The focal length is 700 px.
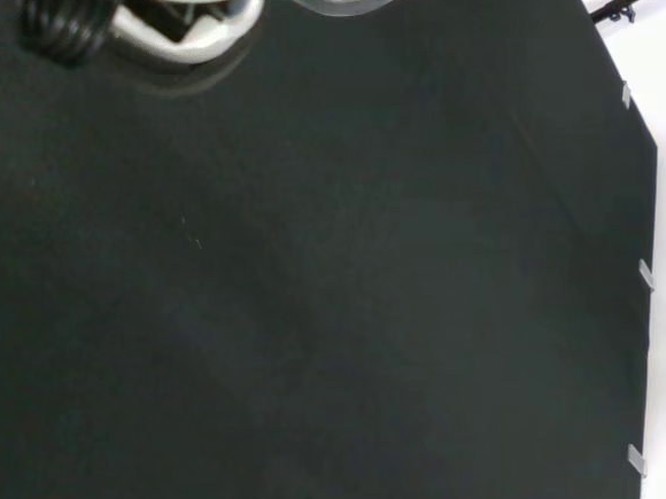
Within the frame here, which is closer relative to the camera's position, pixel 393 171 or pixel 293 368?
pixel 293 368

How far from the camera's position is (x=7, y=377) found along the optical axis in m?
0.282

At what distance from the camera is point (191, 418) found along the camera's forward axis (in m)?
0.343

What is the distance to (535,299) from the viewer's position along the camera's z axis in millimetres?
652

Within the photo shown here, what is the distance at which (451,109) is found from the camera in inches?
23.69

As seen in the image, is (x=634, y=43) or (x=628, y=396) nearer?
(x=628, y=396)

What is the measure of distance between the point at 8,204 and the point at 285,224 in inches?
6.44

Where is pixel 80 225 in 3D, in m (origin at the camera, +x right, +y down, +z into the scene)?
(-0.114, -0.011, 0.318)

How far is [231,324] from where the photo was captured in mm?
373

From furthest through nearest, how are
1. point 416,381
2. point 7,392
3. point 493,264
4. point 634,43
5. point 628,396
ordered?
point 634,43 → point 628,396 → point 493,264 → point 416,381 → point 7,392

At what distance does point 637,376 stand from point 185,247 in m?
0.629

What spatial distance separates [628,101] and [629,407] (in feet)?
1.459

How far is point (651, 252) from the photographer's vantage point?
0.927m

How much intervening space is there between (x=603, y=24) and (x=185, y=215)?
110.7 centimetres

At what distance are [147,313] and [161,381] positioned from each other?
33 millimetres

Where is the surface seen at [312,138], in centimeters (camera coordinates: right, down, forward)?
(-1.3, -7.3, 45.4)

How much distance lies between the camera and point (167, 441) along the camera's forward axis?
0.331 m

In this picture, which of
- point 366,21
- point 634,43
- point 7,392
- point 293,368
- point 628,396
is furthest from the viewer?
point 634,43

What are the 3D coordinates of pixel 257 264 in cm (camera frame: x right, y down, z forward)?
(-4.3, 0.8, 39.6)

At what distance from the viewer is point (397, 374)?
1.554ft

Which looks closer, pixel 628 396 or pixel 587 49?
pixel 628 396

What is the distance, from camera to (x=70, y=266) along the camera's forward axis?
0.311 meters
